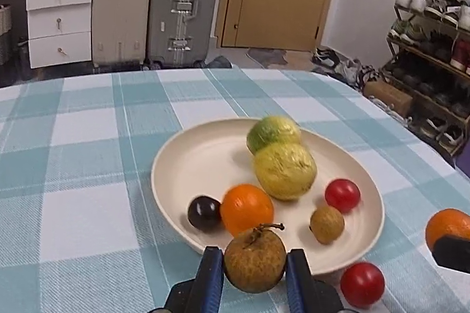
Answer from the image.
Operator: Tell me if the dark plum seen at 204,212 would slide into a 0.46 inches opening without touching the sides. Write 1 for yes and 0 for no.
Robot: 0
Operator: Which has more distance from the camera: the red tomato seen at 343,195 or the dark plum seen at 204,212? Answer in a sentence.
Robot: Out of the dark plum seen at 204,212 and the red tomato seen at 343,195, the one further from the camera is the red tomato.
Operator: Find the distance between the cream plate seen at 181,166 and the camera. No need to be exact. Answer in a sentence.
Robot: From the viewpoint of this photo, the cream plate seen at 181,166 is 28 centimeters away.
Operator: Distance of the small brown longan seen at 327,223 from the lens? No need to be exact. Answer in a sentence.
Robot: The small brown longan seen at 327,223 has a depth from the camera of 23 centimeters.
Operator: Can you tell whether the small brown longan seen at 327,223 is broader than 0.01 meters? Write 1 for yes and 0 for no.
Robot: 1
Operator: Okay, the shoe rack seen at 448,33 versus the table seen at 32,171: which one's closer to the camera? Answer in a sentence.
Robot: Of the shoe rack seen at 448,33 and the table seen at 32,171, the one in front from the camera's view is the table.
